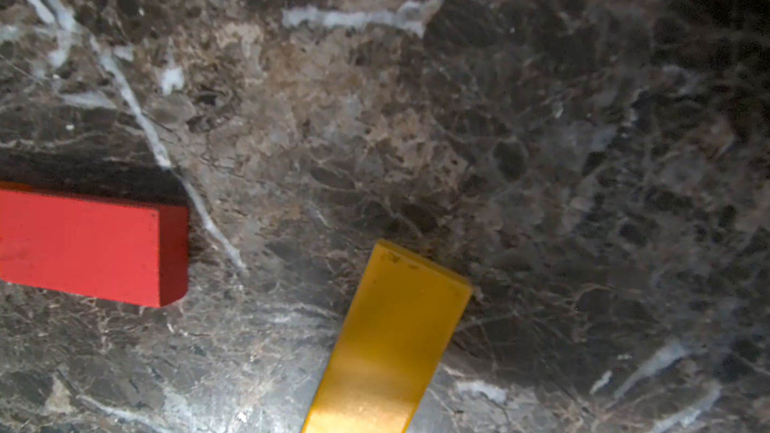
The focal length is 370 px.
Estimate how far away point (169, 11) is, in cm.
11.4
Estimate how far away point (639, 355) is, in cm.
11.0
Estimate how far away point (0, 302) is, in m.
0.144
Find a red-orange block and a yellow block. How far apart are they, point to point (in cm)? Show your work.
Red-orange block: at (96, 247), depth ≈ 11.6 cm
Yellow block: at (412, 296), depth ≈ 10.3 cm
Difference in the image plane ≈ 9.9 cm
Depth difference = 11.6 − 10.3 = 1.3 cm
Total distance = √(difference in the image plane² + depth difference²) = √(9.9² + 1.3²) = 10.0 cm
